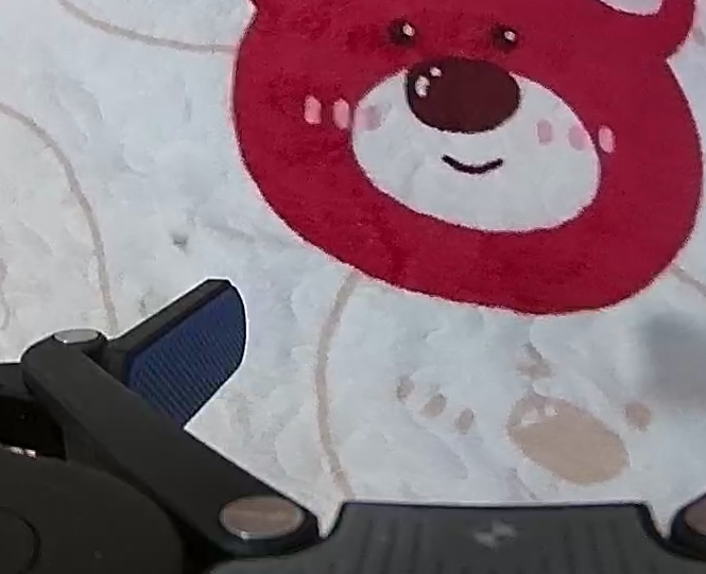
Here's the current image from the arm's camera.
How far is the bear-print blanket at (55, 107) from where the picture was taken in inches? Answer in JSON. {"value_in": 15.3}
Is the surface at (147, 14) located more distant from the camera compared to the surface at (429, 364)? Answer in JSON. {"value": true}
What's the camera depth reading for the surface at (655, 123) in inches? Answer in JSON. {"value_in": 13.8}
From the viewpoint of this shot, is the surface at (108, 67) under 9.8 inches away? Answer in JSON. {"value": false}
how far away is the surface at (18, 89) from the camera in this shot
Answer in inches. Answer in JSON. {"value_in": 15.5}
